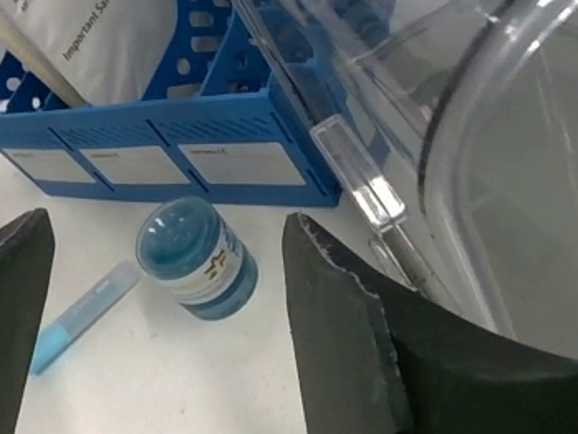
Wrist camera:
The width across the blue jar works out to 6.0 cm.
The range from the camera to the blue highlighter is 52.3 cm.
The object referred to as the blue jar is roughly 9.3 cm long.
